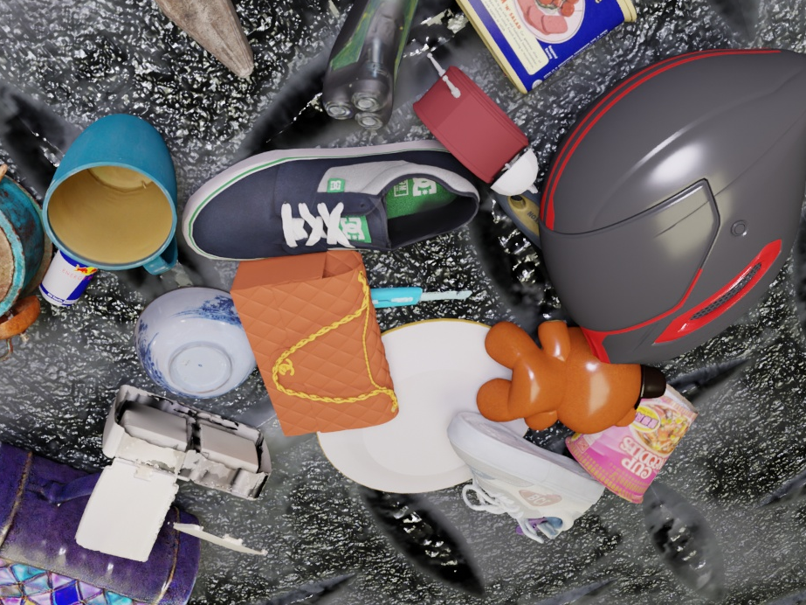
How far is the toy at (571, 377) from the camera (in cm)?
75.4
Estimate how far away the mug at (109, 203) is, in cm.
57.7
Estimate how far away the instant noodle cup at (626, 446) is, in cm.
81.8
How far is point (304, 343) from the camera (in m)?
0.662
